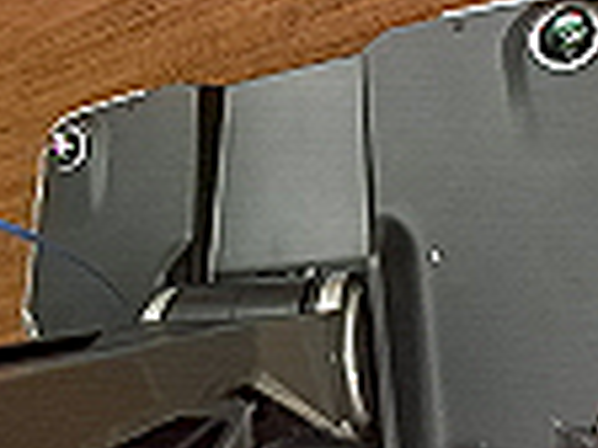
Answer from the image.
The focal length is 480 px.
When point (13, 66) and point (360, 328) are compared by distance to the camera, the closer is point (360, 328).
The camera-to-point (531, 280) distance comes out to 37.1cm.
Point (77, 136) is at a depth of 58.2cm.
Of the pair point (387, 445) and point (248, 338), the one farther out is point (387, 445).
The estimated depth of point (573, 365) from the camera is 34.8cm.
